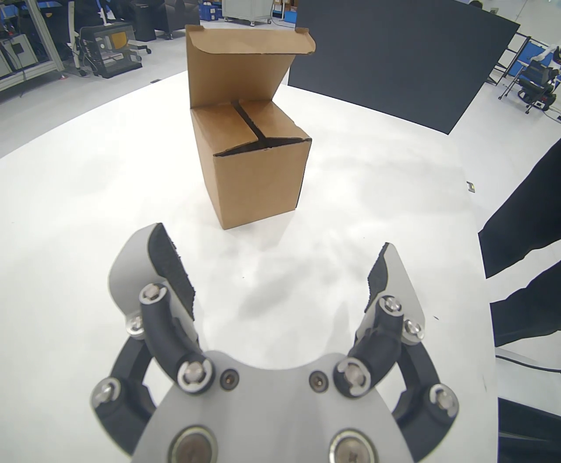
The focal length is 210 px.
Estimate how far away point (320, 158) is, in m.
0.30
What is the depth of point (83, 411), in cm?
11.5
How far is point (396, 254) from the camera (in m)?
0.10
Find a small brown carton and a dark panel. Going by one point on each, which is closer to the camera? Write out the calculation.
Small brown carton: pixel (256, 177), depth ≈ 17.4 cm
Dark panel: pixel (394, 57), depth ≈ 73.1 cm
Compare the depths: 17.4 < 73.1
Answer: small brown carton
